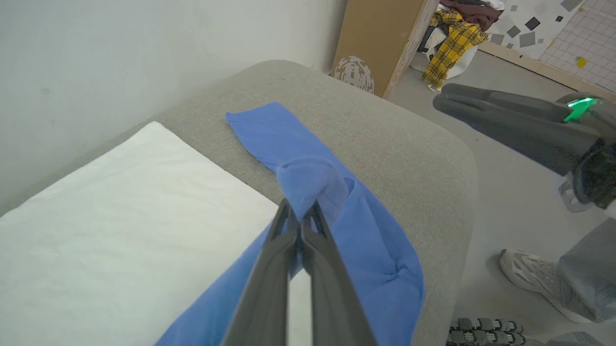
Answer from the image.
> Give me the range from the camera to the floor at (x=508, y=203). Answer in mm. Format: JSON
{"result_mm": 907}
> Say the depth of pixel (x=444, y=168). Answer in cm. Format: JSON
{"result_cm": 38.5}
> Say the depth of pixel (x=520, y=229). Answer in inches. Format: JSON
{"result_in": 33.0}
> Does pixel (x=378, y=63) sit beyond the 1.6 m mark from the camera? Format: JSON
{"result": false}
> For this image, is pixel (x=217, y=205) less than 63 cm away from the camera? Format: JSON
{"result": true}
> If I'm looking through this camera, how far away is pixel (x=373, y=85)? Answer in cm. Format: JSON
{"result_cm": 102.7}
